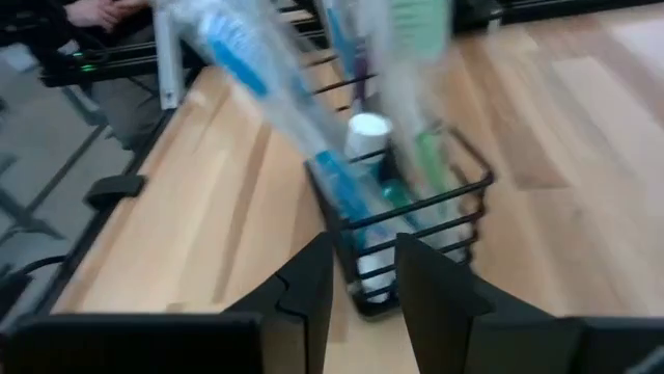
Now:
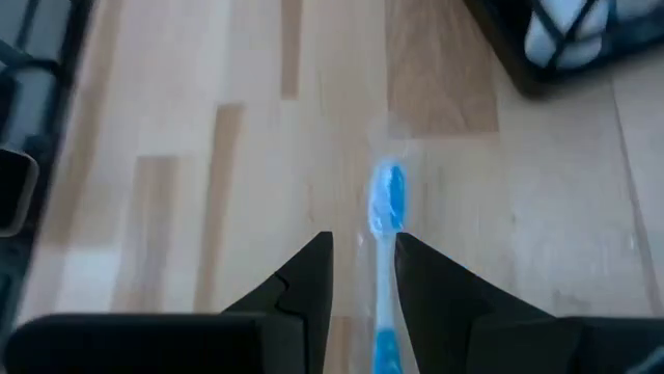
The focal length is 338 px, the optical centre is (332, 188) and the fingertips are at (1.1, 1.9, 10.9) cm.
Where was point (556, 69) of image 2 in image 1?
[368, 302]
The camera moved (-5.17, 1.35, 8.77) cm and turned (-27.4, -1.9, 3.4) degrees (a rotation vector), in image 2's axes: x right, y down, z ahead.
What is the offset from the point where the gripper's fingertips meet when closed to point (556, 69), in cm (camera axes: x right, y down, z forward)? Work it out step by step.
In image 1: (368, 302)
Lens distortion: small
With the camera's turn undone = (368, 302) rotated by (27.4, 1.9, -3.4) degrees = (380, 134)
Parallax in x = 380 - 556 = -176 px
Pixels from centre = 380 - 332 = 48 px
Depth = (focal length * move right - pixels from centre * move ahead) / parallax = (338 * (-5.17) - 48 * 8.77) / (-176) = (-1747.46 - 420.96) / (-176) = -2168.42 / (-176) = 12.3 cm
Right of the camera ~ 8.3 cm
Down from the camera ~ -4.4 cm
From the fingertips = (right, down, depth) - fingertips = (8.3, -4.4, 12.3) - (1.1, 1.9, 10.9) = (7.2, -6.3, 1.4) cm
Between the fingers? no
